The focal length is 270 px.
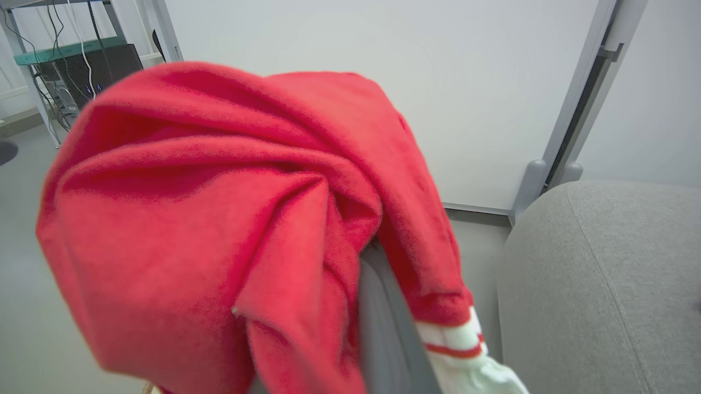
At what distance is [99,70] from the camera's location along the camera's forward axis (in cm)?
140.0

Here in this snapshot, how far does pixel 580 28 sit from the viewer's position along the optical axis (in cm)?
47.6

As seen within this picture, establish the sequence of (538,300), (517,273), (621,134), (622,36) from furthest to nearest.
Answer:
(621,134) > (622,36) > (517,273) > (538,300)

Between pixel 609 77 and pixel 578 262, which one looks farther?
pixel 609 77

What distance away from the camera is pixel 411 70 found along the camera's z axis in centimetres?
60.1

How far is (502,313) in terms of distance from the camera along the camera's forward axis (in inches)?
17.15

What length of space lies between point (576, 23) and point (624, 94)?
7.19 inches

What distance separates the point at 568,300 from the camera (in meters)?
0.279

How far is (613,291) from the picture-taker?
246 millimetres

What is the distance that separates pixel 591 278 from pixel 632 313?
51mm

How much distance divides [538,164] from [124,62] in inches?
87.62

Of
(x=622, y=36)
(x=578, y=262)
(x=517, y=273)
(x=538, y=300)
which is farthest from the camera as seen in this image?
(x=622, y=36)

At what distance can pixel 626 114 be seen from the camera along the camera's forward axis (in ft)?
1.739

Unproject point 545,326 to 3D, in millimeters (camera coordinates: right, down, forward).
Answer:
(229, 153, 299)

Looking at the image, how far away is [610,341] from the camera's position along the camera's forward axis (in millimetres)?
220

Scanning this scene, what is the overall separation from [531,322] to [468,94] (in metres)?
0.476

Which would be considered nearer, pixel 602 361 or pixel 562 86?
pixel 602 361

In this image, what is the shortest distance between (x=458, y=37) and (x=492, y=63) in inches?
3.55

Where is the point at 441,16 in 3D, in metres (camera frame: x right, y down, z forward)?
(0.189, -0.362, 0.528)

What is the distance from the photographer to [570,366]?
0.241 m

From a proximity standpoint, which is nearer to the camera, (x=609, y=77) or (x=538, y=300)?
(x=538, y=300)

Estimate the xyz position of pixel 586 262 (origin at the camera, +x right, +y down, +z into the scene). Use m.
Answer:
(0.266, 0.076, 0.287)

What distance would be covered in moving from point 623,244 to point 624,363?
0.446 ft
